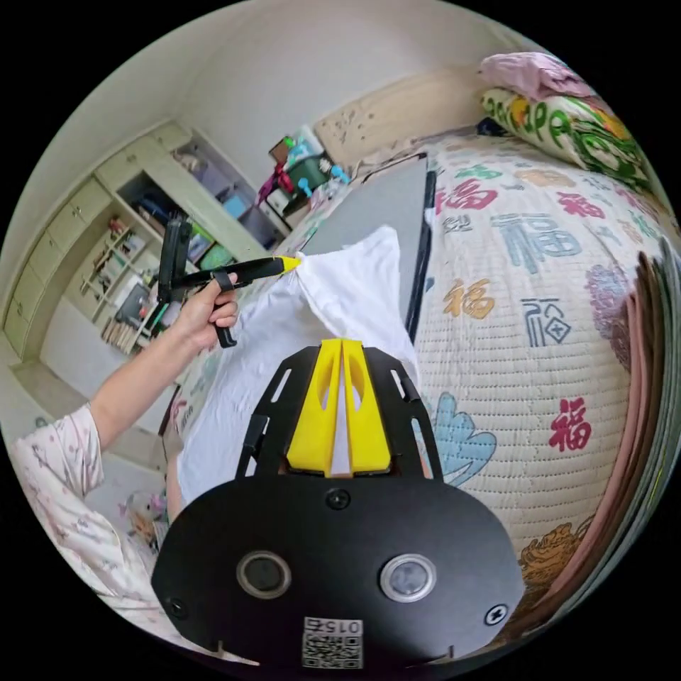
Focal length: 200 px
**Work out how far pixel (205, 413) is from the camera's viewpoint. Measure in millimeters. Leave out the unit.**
481

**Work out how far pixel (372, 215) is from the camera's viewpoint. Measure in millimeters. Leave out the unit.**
556

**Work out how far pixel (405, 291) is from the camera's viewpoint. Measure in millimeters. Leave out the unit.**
300

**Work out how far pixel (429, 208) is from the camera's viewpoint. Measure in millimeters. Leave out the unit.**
410

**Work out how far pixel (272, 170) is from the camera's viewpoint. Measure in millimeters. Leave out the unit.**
1953

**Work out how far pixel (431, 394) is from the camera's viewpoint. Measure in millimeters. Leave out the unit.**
213

